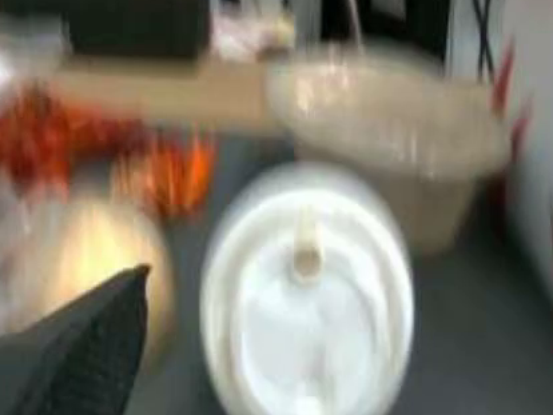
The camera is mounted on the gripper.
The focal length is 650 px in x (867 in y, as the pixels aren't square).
nearer the camera, the surface at (437, 104) or the surface at (226, 67): the surface at (437, 104)
estimated 3D distance, the surface at (253, 282) to the surface at (44, 411): 0.17m
deeper of the surface at (425, 2) and the surface at (51, 270): the surface at (425, 2)
